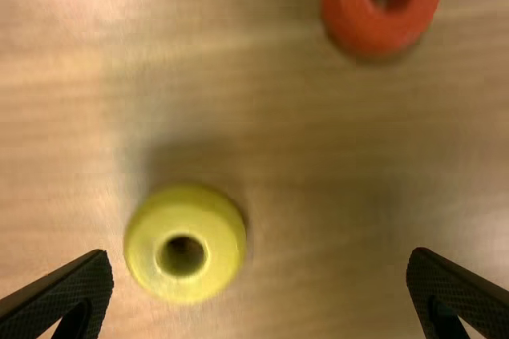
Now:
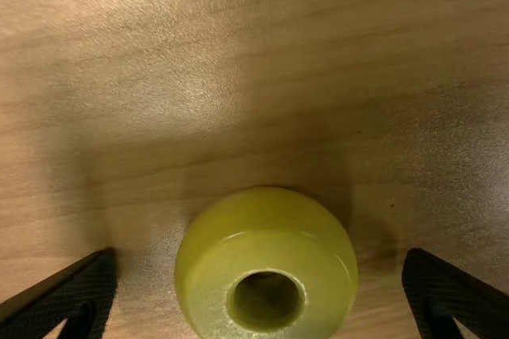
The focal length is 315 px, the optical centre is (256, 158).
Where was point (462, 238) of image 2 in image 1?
[323, 227]
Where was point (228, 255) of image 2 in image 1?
[157, 220]
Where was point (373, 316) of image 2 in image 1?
[268, 286]
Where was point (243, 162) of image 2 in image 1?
[175, 167]
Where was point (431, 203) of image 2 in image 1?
[300, 201]
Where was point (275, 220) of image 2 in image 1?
[188, 200]
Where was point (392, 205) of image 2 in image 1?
[274, 202]
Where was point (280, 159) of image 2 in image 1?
[199, 166]
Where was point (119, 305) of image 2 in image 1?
hidden
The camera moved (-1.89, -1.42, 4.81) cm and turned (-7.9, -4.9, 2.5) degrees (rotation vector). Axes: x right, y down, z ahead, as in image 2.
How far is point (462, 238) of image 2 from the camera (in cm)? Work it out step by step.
In image 1: (323, 227)
Lens distortion: small
Without the rotation = (323, 227) rotated by (7.9, 4.9, -2.5) degrees = (352, 180)
Disparity in x = 352 − 462 = -110 px
Pixels from centre = 352 − 256 = 96 px
Depth = (focal length × move right − pixels from centre × move ahead) ÷ disparity = (315 × (-1.89) − 96 × 4.81) ÷ (-110) = (-595.35 − 461.76) ÷ (-110) = -1057.11 ÷ (-110) = 9.6 cm
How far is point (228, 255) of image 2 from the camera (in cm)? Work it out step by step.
In image 1: (157, 220)
Lens distortion: small
Without the rotation = (157, 220) rotated by (7.9, 4.9, -2.5) degrees = (189, 178)
Disparity in y = 178 − 255 = -77 px
Pixels from centre = 178 − 158 = 20 px
Depth = (focal length × move down − pixels from centre × move ahead) ÷ disparity = (315 × (-1.42) − 20 × 4.81) ÷ (-77) = (-447.3 − 96.2) ÷ (-77) = -543.5 ÷ (-77) = 7.1 cm
